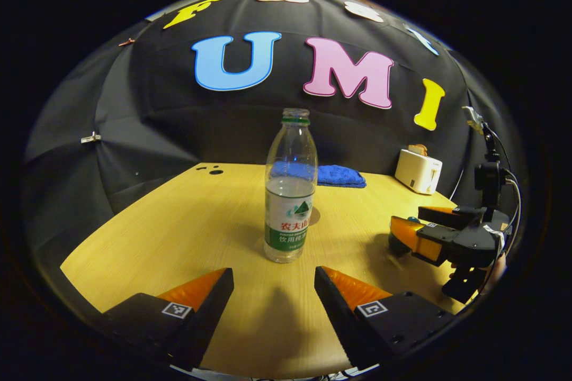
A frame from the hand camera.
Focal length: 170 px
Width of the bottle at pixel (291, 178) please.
Just about 5.7 centimeters.
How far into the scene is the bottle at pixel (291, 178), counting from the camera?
That's 17.3 centimeters.
